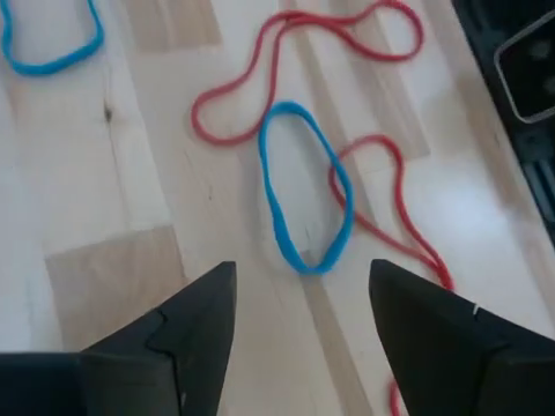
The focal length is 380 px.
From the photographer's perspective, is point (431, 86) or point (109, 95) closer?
point (109, 95)

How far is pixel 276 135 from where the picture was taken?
16.7 cm

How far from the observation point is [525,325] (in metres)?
0.183

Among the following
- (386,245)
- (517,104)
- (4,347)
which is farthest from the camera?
(517,104)

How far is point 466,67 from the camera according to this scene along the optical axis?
0.210 metres

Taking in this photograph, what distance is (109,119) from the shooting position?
148 mm

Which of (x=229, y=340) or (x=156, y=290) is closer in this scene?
(x=229, y=340)

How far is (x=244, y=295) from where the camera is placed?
5.83 inches

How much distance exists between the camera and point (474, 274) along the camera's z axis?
181mm

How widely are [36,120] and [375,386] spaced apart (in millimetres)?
171

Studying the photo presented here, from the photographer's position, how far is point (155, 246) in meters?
0.143

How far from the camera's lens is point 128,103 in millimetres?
152

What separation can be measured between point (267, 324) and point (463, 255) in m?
0.102

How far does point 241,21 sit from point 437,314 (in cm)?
15.7

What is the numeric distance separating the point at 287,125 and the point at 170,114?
51mm

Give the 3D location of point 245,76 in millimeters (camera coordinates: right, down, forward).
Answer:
(-14, -59, 169)

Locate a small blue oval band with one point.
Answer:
(300,190)

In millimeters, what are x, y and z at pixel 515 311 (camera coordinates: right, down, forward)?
(117, 51, 184)
